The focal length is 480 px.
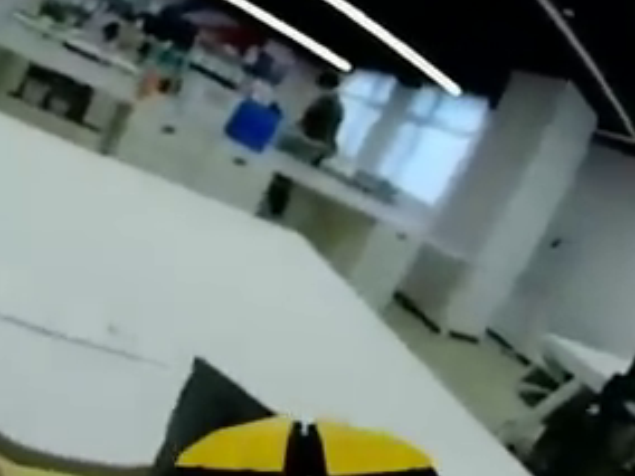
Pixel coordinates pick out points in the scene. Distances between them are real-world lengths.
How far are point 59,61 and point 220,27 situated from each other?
143.66 inches

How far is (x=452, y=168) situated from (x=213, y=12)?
3.315 metres

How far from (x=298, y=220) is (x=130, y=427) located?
3.221 meters

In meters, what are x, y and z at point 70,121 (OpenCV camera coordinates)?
(-2.359, -1.100, 4.003)

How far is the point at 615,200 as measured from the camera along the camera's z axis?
3.930 metres

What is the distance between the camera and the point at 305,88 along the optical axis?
17.866ft

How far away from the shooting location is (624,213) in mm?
3818

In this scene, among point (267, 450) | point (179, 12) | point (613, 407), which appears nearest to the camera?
point (267, 450)

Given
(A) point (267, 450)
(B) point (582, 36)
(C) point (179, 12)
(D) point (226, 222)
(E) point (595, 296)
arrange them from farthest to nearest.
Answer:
(C) point (179, 12), (E) point (595, 296), (B) point (582, 36), (D) point (226, 222), (A) point (267, 450)

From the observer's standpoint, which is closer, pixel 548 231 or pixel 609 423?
pixel 609 423

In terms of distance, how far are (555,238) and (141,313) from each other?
15.167 feet

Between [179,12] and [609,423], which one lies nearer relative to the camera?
[609,423]

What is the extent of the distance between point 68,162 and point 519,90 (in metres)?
4.220

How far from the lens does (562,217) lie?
170.05 inches

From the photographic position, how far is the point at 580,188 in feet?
13.988

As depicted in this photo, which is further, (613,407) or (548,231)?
(548,231)

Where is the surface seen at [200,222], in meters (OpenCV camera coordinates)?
(-0.199, -0.026, 0.789)

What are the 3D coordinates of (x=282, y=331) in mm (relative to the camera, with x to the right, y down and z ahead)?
(-41, 113, 561)

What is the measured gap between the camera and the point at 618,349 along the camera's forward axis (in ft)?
11.225

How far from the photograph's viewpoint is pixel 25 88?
3.686 metres

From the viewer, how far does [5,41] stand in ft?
5.551

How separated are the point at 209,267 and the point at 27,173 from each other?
0.290 meters

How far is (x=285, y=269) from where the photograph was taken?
2.626ft
